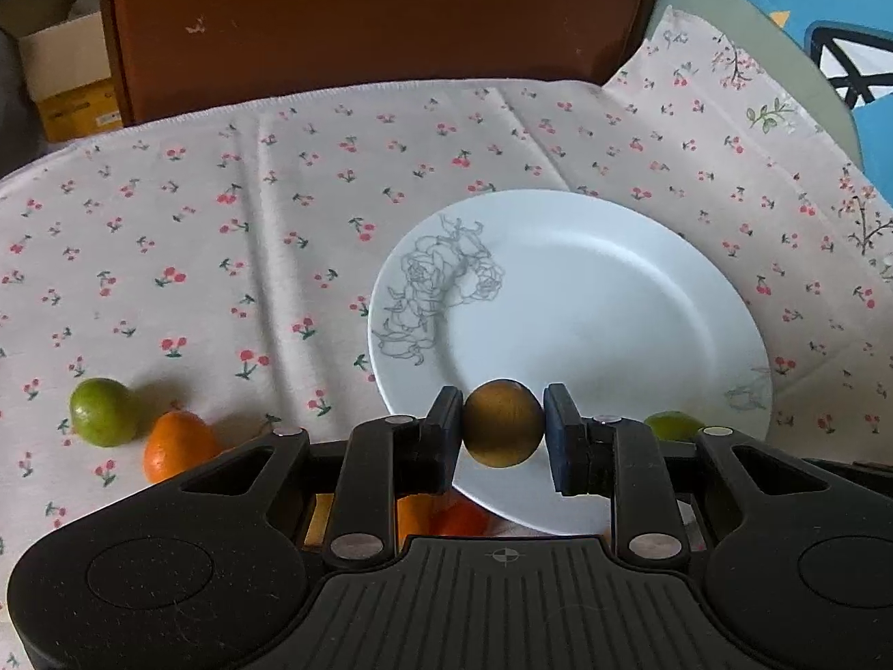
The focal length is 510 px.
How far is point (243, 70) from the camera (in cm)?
31.0
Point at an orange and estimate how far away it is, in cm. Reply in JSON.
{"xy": [177, 447], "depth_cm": 14.6}
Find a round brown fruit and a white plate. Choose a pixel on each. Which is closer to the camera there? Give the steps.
Round brown fruit: at (502, 423), depth ≈ 13.4 cm
White plate: at (594, 308), depth ≈ 26.0 cm
Depths: 13.4 < 26.0
Closer: round brown fruit
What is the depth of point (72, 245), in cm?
21.5
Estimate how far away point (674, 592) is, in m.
0.050
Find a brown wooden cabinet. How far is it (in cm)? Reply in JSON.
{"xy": [369, 1], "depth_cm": 31.3}
